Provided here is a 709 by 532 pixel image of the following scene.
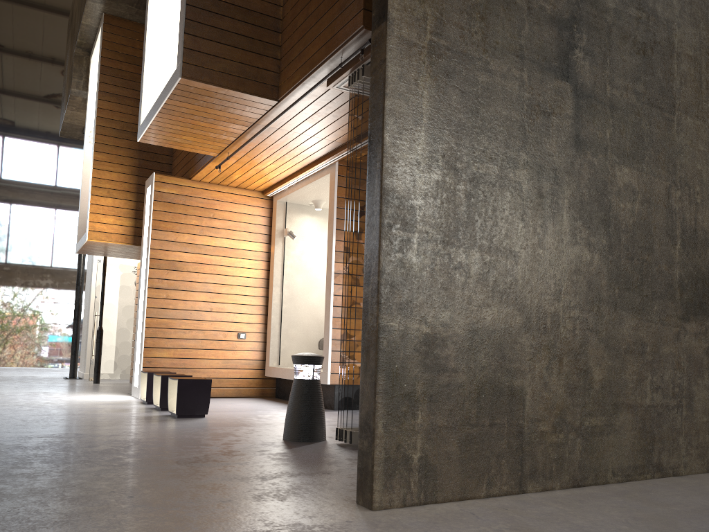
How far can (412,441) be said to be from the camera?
290cm

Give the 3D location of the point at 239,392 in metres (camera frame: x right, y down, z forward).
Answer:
(-1.65, 1.38, 8.84)

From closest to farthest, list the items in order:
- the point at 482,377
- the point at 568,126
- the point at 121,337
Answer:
the point at 482,377 < the point at 568,126 < the point at 121,337

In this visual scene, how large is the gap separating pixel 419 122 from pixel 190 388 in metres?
4.09

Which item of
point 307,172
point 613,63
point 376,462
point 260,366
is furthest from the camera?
point 260,366

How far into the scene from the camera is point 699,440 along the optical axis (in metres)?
4.01

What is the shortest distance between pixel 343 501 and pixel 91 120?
9705 millimetres

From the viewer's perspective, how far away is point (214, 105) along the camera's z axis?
5988 mm

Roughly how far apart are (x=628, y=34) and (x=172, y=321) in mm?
6520

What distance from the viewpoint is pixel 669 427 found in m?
3.86

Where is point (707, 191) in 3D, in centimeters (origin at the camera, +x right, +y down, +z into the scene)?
(243, -72, 423)

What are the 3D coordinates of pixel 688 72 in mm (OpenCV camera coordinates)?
(2292, -1538, 4207)

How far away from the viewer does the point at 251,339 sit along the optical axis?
8971 millimetres

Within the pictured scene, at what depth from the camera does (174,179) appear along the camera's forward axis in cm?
856

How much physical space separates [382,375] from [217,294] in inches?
248

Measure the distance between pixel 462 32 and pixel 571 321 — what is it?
1.69 m

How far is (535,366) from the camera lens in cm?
332

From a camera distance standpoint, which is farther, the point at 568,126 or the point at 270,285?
the point at 270,285

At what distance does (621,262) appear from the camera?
3.73 metres

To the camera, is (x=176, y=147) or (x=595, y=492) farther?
(x=176, y=147)

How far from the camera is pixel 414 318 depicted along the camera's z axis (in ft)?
9.67

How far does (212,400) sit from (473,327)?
235 inches

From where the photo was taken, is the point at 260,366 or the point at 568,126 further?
the point at 260,366
